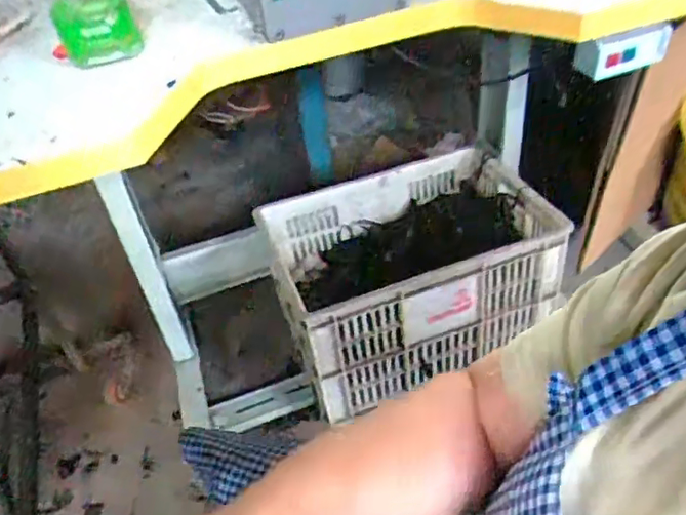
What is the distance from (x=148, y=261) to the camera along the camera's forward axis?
1.14 metres

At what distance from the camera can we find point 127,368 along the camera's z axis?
127.4cm

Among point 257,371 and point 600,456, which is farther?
point 257,371

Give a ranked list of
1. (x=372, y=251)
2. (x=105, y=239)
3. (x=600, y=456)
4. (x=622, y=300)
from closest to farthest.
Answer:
(x=600, y=456) → (x=622, y=300) → (x=105, y=239) → (x=372, y=251)

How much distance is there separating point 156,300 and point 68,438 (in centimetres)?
33.4

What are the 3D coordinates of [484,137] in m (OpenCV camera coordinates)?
(0.289, -0.244, 1.207)

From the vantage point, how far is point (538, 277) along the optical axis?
1099 millimetres

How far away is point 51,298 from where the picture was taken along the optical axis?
1163 mm

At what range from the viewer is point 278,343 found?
1456 millimetres

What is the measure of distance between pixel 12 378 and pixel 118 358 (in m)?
0.20

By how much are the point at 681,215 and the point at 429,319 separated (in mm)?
809

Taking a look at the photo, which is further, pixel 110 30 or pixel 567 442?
pixel 110 30

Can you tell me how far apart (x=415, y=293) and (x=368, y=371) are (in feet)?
0.63

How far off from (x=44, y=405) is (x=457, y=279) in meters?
0.87

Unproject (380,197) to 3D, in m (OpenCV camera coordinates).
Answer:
(0.084, -0.132, 1.299)

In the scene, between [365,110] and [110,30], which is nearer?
[110,30]

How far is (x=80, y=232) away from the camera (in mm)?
1119

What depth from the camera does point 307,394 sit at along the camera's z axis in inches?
50.01

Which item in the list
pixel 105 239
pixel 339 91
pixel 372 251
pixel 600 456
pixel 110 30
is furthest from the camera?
pixel 339 91

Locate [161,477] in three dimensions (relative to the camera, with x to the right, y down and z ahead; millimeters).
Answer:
(-372, 451, 1210)

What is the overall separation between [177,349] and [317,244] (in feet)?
1.25

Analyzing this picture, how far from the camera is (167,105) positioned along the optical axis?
820 mm

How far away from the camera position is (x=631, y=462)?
0.828 feet
